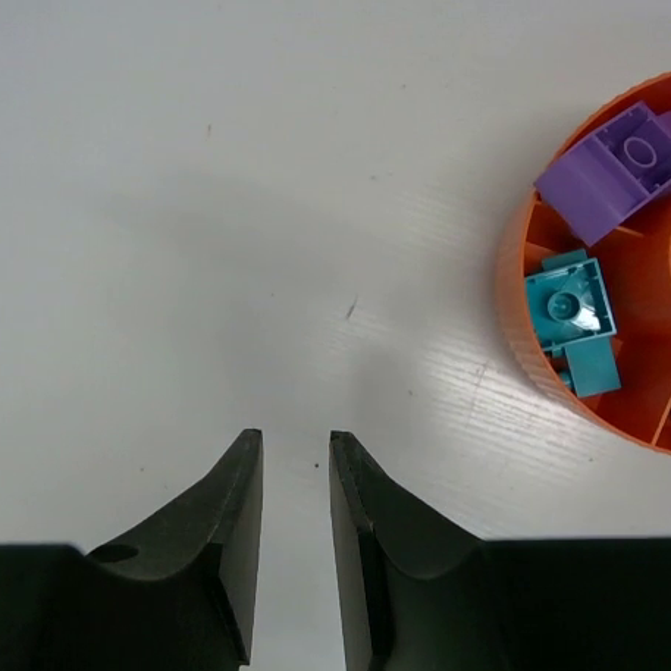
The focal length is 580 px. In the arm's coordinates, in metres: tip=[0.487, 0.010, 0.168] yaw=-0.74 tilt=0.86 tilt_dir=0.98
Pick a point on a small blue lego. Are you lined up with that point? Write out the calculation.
Small blue lego: pixel (567, 297)
Spot straight below the gripper: (352, 394)
Offset right in the image ≈ 0.096 m
Offset up in the image ≈ 0.047 m
Image right, in the arm's axes = (cos(yaw), sin(yaw)) = (cos(-0.74), sin(-0.74)) = (0.738, -0.674)
Image up, in the arm's axes = (-sin(yaw), cos(yaw)) = (0.674, 0.738)
Move = offset right × image right + offset up × image up = 0.096 × (0.738, -0.674) + 0.047 × (0.674, 0.738) = (0.103, -0.030) m
Goal = tip + move = (0.487, 0.010) + (0.103, -0.030) = (0.590, -0.020) m
Length of the move = √(0.103² + (-0.030)²) = 0.107 m
Lined up (within 0.02 m)? 0.107 ≥ 0.02, so no
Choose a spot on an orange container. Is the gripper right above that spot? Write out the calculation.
Orange container: pixel (658, 270)
Spot straight below the gripper: (352, 394)
Offset right in the image ≈ 0.116 m
Offset up in the image ≈ 0.051 m
Image right, in the arm's axes = (cos(yaw), sin(yaw)) = (cos(-0.74), sin(-0.74)) = (0.738, -0.674)
Image up, in the arm's axes = (-sin(yaw), cos(yaw)) = (0.674, 0.738)
Move = offset right × image right + offset up × image up = 0.116 × (0.738, -0.674) + 0.051 × (0.674, 0.738) = (0.120, -0.041) m
Goal = tip + move = (0.487, 0.010) + (0.120, -0.041) = (0.607, -0.031) m
Length of the move = √(0.120² + (-0.041)²) = 0.127 m
Lined up (within 0.02 m)? 0.127 ≥ 0.02, so no
